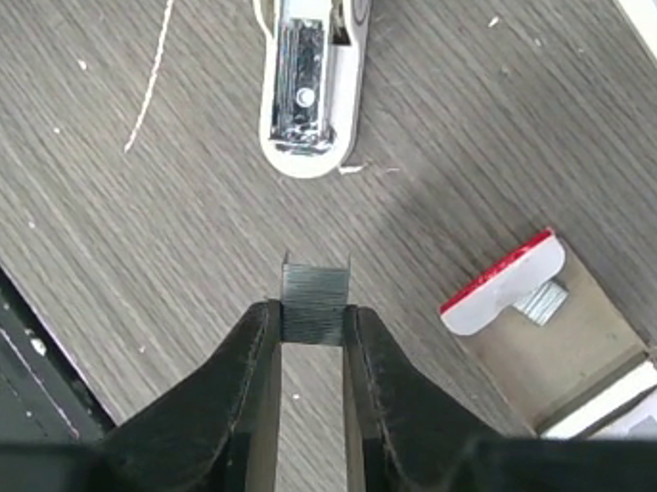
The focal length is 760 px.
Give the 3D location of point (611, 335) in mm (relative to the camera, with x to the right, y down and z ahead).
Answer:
(78, 25, 208)

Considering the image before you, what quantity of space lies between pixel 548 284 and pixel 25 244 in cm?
16.8

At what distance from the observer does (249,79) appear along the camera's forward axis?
0.226m

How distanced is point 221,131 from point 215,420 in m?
0.154

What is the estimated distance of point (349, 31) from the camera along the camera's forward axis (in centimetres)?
19.9

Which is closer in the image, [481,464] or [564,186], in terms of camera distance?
[481,464]

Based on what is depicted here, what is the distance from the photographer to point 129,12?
0.764 ft

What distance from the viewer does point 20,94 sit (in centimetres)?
24.5

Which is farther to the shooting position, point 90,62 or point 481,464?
point 90,62

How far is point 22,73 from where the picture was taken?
9.62 inches

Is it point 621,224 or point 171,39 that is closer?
point 621,224

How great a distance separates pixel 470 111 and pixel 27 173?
0.145m

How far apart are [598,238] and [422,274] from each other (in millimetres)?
50

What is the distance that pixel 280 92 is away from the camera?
20.8cm

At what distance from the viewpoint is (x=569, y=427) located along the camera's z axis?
20.6 centimetres

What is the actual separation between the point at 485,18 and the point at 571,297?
0.266 feet

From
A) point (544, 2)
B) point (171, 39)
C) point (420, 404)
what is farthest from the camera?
point (171, 39)

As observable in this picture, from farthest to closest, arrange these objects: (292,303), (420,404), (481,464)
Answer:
(292,303) → (420,404) → (481,464)

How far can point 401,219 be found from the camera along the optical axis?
0.220 m

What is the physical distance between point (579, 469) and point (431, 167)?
0.185 meters

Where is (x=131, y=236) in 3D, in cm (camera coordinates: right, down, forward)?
(-6.3, -0.3, 24.1)

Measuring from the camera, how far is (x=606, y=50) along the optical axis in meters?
0.201

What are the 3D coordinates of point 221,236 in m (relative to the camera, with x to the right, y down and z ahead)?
(-0.033, -0.003, 0.234)
